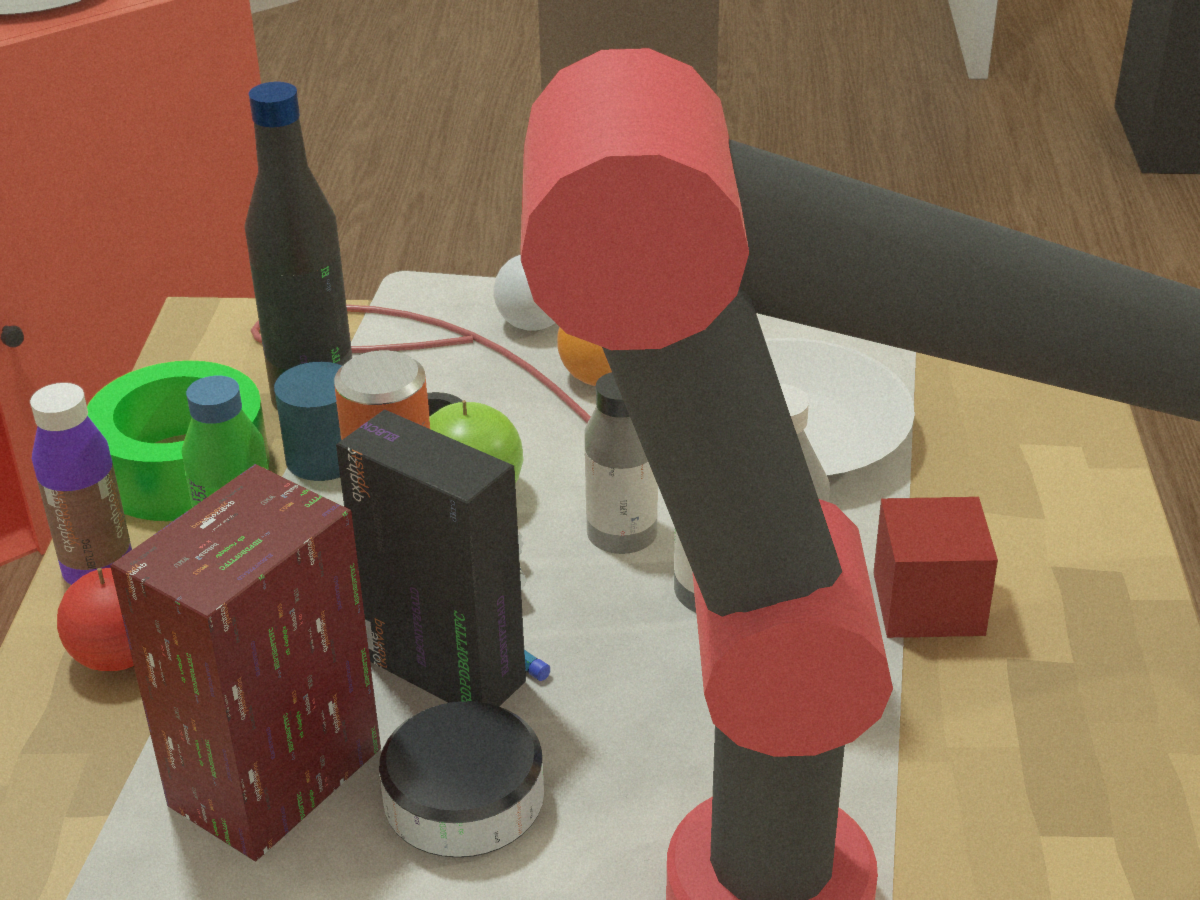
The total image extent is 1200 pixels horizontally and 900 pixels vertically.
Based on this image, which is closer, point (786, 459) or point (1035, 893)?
point (786, 459)

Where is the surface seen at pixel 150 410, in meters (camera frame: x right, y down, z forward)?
(-0.303, -0.027, 1.181)

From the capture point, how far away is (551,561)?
1.089 meters

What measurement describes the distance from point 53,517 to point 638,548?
1.161ft

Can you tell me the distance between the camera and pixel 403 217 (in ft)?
10.156

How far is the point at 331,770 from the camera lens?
92.9 cm

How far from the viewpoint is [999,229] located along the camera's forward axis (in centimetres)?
72.9

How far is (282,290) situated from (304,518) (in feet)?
1.094

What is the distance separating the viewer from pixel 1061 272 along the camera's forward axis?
2.410ft

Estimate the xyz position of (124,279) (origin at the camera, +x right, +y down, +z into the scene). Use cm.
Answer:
(-60.6, -21.7, 223.5)

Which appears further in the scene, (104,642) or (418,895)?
(104,642)

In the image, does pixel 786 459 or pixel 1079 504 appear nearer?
pixel 786 459

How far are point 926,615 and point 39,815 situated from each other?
504 mm

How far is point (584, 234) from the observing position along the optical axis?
59.6 centimetres

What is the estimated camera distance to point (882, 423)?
117.9 cm

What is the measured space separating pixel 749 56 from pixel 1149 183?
887 millimetres

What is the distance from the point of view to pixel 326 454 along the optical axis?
114.6 centimetres
